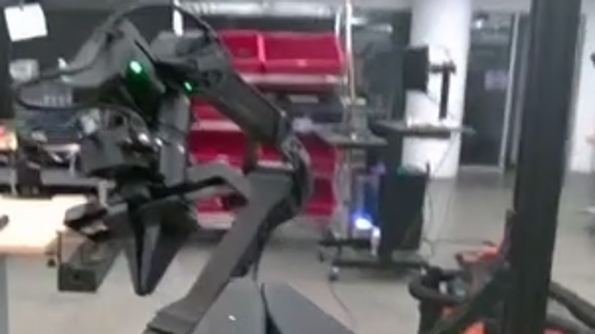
Please determine whether the point at (435, 242) is closer to the camera than the point at (78, 321). -> No
Please determine whether the point at (402, 253) is closer to the camera than the point at (437, 271). -> No
How far does the point at (333, 253) lie from the point of view of this shot? -> 4.50 m
What's the camera depth reading for the point at (348, 48)? -> 4.79 m
What depth does the camera see the point at (372, 216) at? -> 4.57 m
